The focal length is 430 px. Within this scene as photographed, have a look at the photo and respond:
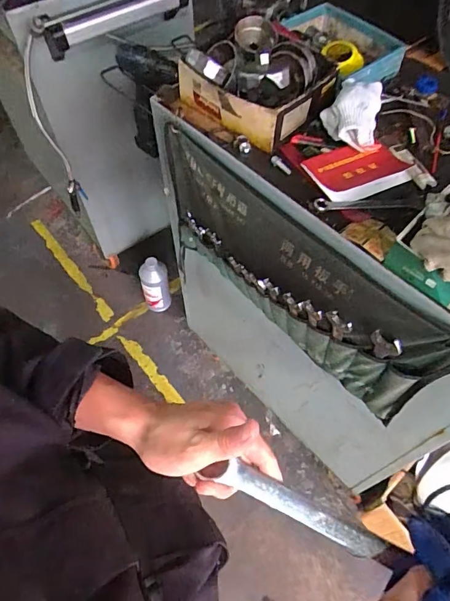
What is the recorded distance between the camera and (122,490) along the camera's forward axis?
40.5 cm

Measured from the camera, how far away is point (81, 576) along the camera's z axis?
26.5 centimetres

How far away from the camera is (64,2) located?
3.008 feet

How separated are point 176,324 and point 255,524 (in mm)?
727

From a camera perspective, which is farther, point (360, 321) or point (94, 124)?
point (94, 124)

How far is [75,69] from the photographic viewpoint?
106.2 cm

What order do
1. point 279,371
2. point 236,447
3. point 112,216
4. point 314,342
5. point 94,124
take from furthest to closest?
point 112,216 → point 94,124 → point 279,371 → point 314,342 → point 236,447

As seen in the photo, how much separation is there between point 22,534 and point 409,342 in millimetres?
485

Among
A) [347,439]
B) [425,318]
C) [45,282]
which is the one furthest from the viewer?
[45,282]

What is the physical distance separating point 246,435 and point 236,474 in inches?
2.78

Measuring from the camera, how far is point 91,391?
356 millimetres

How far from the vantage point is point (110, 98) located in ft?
3.79

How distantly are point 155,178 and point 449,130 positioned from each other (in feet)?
3.14

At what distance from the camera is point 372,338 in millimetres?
586

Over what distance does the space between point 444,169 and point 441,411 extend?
370 mm

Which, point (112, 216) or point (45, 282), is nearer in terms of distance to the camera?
point (112, 216)

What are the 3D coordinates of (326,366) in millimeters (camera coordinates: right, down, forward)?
(183, 118, 772)

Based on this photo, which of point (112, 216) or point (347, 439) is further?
point (112, 216)

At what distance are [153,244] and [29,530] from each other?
142.6cm

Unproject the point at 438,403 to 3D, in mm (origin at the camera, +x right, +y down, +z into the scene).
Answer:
(316, 152, 636)

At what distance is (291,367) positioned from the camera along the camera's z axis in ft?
3.35

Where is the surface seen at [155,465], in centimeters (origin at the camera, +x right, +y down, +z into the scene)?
(-5.4, 12.7, 33.2)

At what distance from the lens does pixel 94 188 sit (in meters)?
1.48
